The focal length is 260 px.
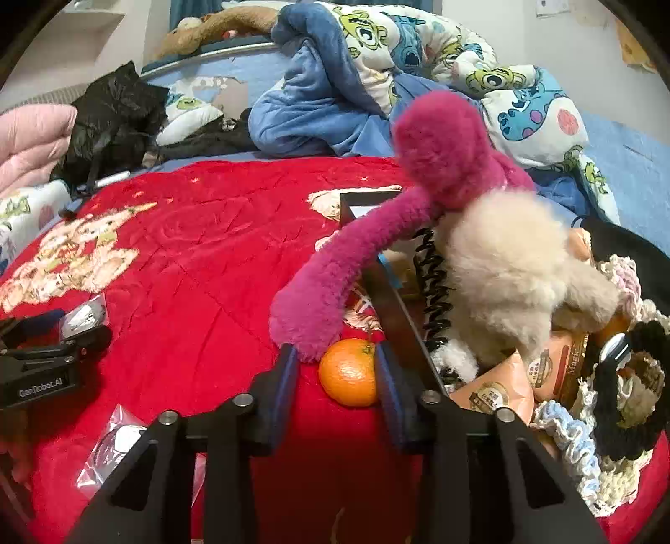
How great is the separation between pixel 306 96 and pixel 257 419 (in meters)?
0.73

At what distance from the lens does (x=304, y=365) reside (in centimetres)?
13.9

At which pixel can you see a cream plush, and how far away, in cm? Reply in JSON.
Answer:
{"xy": [511, 268], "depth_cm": 7.5}

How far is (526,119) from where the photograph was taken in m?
0.43

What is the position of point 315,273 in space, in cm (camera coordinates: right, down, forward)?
(-1.0, -0.6, 14.2)

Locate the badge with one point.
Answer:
(83, 316)

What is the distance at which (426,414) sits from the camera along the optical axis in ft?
0.23

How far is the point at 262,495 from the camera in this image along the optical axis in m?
0.08

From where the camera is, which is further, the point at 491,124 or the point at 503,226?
the point at 491,124

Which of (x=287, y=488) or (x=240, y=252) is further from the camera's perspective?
(x=240, y=252)

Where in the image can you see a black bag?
(112,117)

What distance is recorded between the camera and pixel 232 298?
0.18 m

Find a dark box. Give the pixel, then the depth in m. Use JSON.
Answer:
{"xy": [398, 310], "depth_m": 0.132}

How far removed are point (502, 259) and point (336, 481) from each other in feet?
0.37

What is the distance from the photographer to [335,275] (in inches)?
5.57

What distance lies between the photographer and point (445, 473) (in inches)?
1.82

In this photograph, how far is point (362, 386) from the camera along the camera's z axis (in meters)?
0.11

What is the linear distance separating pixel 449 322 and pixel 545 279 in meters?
0.06

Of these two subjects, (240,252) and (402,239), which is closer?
(402,239)

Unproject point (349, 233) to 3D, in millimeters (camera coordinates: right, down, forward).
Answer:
(9, -29, 149)

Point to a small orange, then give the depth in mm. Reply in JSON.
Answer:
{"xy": [350, 373], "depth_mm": 117}
